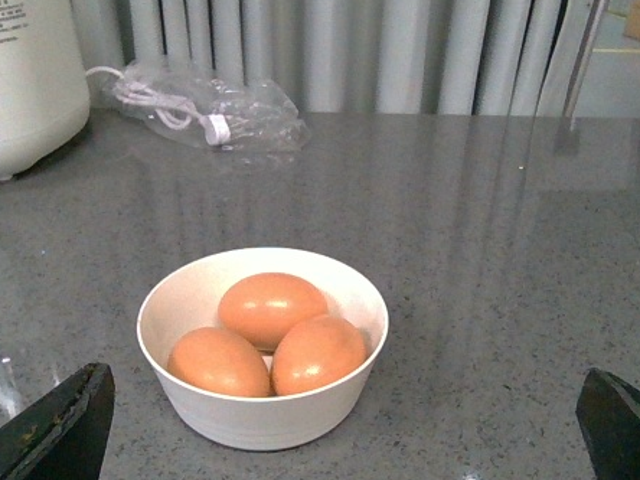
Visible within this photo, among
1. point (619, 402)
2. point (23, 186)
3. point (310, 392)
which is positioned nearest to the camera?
point (619, 402)

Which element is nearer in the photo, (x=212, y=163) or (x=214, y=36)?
(x=212, y=163)

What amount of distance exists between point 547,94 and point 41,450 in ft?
2.542

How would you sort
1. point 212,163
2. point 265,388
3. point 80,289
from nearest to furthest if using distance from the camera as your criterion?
point 265,388 < point 80,289 < point 212,163

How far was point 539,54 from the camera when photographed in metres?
0.709

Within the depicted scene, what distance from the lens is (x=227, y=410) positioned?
232 millimetres

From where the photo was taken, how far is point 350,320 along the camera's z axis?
298mm

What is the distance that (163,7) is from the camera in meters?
0.662

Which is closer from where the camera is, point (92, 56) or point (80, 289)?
point (80, 289)

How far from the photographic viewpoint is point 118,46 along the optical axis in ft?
2.285

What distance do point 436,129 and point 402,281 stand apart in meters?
0.354

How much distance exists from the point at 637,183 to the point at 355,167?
0.885 feet

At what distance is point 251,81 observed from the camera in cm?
71.0

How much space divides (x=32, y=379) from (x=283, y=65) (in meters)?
0.528

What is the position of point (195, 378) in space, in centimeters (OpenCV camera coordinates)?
(-5.4, 6.0, 24.3)

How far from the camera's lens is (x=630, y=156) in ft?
2.072

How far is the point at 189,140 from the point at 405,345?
0.385 m

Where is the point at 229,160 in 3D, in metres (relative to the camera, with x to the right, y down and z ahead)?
(-0.091, -0.080, 0.578)

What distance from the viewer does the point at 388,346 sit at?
0.329 m

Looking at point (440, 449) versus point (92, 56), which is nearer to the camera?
point (440, 449)

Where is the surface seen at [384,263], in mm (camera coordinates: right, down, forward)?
(45, 17, 412)

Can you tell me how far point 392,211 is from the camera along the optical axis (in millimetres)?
489

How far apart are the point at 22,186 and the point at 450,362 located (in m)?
0.407
